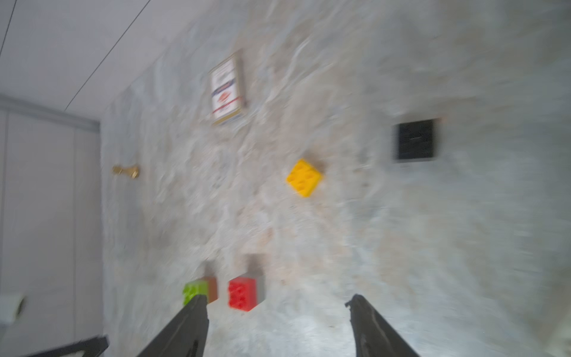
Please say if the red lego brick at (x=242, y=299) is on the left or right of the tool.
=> left
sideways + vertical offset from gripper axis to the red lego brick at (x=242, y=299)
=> left by 45 mm, down by 146 mm
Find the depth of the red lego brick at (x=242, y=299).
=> 259 mm
